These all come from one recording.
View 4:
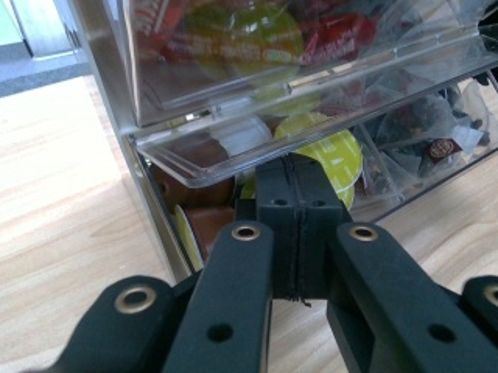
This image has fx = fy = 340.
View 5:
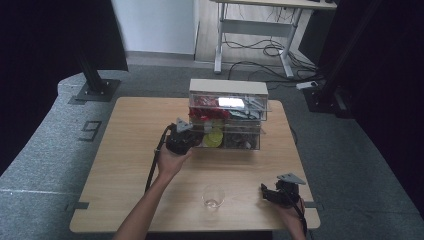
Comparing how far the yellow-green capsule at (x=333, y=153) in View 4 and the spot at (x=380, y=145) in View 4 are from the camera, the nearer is the yellow-green capsule at (x=333, y=153) in View 4.
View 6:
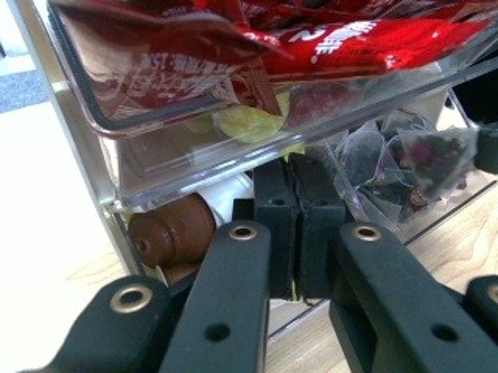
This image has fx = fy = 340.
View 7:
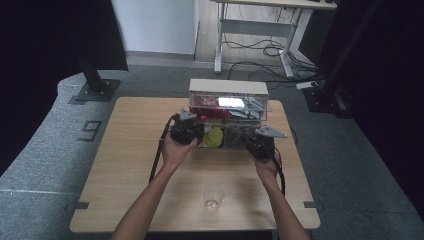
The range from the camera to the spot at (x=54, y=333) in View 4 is 9 in.
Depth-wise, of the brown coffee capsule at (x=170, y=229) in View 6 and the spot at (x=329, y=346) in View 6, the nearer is the brown coffee capsule at (x=170, y=229) in View 6.
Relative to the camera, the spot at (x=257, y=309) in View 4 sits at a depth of 2 in.
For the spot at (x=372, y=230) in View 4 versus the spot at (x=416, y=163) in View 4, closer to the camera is the spot at (x=372, y=230) in View 4.
